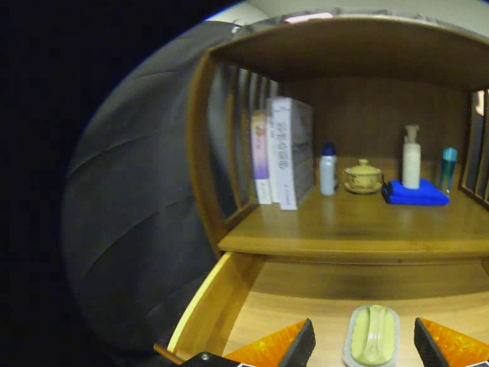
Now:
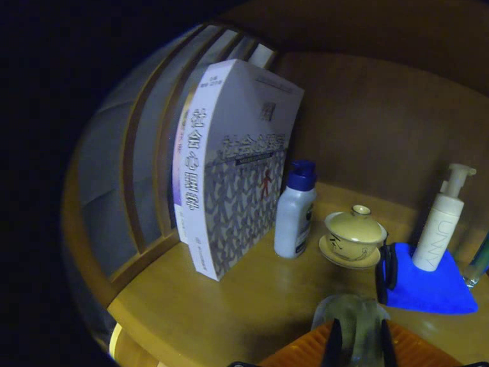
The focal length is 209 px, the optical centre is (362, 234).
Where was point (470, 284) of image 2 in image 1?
[444, 191]
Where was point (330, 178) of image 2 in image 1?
[340, 152]
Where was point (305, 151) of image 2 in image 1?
[320, 139]
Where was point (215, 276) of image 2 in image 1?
[294, 207]
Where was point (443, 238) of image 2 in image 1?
[415, 166]
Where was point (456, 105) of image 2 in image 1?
[400, 92]
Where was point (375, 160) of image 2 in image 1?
[363, 136]
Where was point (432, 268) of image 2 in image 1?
[415, 186]
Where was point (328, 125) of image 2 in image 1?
[329, 122]
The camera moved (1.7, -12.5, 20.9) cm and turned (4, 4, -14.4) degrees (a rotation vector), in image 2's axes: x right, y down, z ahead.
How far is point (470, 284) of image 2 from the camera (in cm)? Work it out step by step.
Same point in image 1: (444, 191)
Lens distortion: too large to triangulate
Depth ≈ 29.8 cm
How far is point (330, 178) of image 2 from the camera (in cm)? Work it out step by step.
Same point in image 1: (340, 152)
Lens distortion: too large to triangulate
Depth ≈ 32.8 cm
